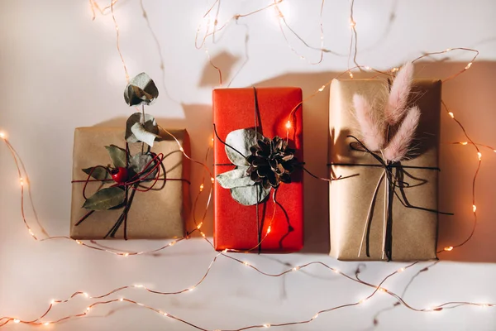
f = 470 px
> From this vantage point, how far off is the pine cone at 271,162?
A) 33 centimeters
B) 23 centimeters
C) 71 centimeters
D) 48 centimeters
D)
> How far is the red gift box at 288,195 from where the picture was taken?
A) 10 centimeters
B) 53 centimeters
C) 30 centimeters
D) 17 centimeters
B)
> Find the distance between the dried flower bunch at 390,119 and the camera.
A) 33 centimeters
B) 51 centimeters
B)
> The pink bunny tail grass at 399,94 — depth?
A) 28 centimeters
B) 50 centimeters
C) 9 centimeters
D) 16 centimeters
B)
